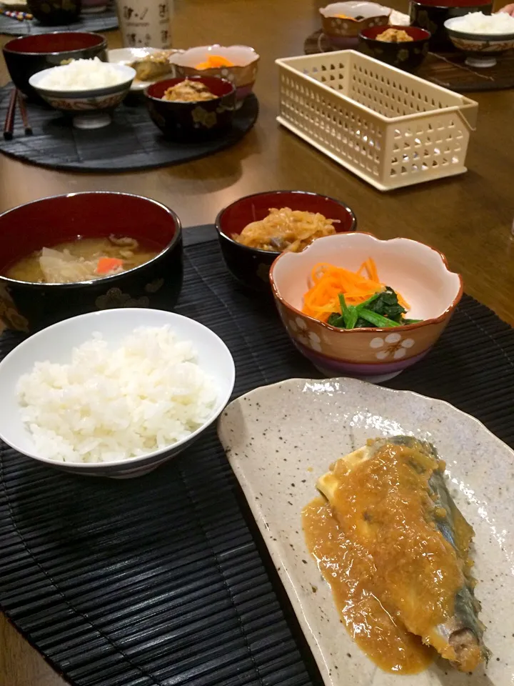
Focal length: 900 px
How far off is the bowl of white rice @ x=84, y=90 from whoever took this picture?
37.0 inches
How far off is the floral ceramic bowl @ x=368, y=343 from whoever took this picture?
22.9 inches
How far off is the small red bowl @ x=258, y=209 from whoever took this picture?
28.6 inches
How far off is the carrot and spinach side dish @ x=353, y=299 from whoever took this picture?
25.2 inches
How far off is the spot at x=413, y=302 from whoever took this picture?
25.9 inches
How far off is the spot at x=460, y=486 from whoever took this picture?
21.6 inches
